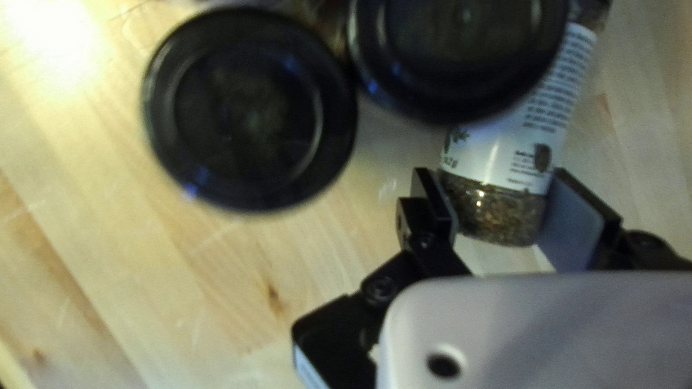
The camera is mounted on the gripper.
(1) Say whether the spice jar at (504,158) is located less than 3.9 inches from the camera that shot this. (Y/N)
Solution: N.
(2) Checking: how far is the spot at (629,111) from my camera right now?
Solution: About 18.8 centimetres from the camera.
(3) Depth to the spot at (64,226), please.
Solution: Its depth is about 19.4 centimetres.
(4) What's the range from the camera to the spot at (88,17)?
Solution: About 17.2 centimetres from the camera.
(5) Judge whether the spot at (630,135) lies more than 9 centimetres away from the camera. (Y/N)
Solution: Y.
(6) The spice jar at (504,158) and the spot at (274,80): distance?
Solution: About 9.1 centimetres.
